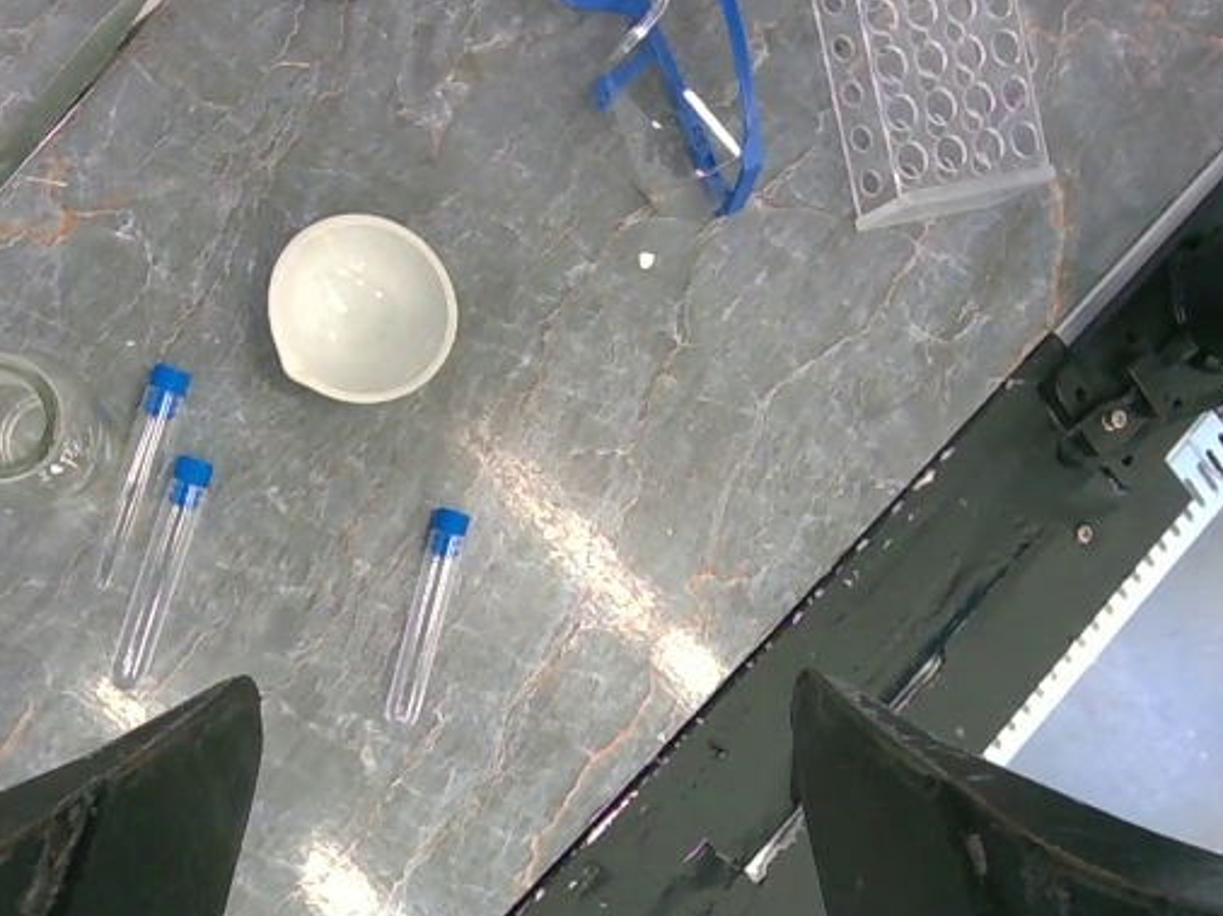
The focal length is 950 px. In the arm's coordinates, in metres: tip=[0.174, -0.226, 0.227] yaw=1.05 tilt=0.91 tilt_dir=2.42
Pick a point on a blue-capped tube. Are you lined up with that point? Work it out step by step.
Blue-capped tube: pixel (160, 576)
Where the gripper would land, going straight down: (386, 630)
Gap right in the image ≈ -0.080 m
Gap up in the image ≈ 0.020 m
Image right, in the arm's axes = (cos(yaw), sin(yaw)) = (cos(1.05), sin(1.05)) = (0.498, 0.867)
Image up, in the arm's axes = (-sin(yaw), cos(yaw)) = (-0.867, 0.498)
Move = gap right × image right + gap up × image up = -0.080 × (0.498, 0.867) + 0.020 × (-0.867, 0.498) = (-0.057, -0.059) m
New position = tip + move = (0.174, -0.226) + (-0.057, -0.059) = (0.117, -0.285) m
Distance to move = √((-0.057)² + (-0.059)²) = 0.082 m
Lined up (within 0.02 m)? 0.082 ≥ 0.02, so no
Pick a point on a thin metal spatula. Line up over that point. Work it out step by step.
Thin metal spatula: pixel (112, 37)
Where the gripper would land, going straight down: (386, 630)
Gap right in the image ≈ -0.097 m
Gap up in the image ≈ 0.209 m
Image right, in the arm's axes = (cos(yaw), sin(yaw)) = (cos(1.05), sin(1.05)) = (0.498, 0.867)
Image up, in the arm's axes = (-sin(yaw), cos(yaw)) = (-0.867, 0.498)
Move = gap right × image right + gap up × image up = -0.097 × (0.498, 0.867) + 0.209 × (-0.867, 0.498) = (-0.230, 0.020) m
New position = tip + move = (0.174, -0.226) + (-0.230, 0.020) = (-0.056, -0.206) m
Distance to move = √((-0.230)² + 0.020²) = 0.231 m
Lined up before the move (within 0.02 m)? 0.231 ≥ 0.02, so no
